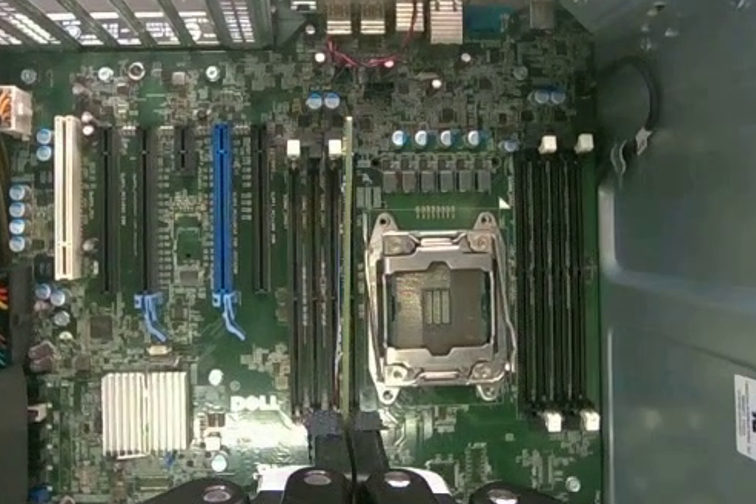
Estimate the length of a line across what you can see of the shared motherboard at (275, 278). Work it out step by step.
True size ≈ 30.4 cm
Edges: (36, 291), (594, 262)
Size in the image = √((594 - 36)² + (291 - 262)²) = 559 px
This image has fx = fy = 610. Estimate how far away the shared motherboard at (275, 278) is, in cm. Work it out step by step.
Depth = focal length · true size / size in the image = 610 · 30.4 / 559 = 33.2 cm
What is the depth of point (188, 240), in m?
0.330
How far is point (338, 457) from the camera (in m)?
0.114
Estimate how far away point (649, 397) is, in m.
0.293
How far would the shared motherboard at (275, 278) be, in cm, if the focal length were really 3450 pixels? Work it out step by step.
Depth = focal length · true size / size in the image = 3450 · 30.4 / 559 = 187.6 cm
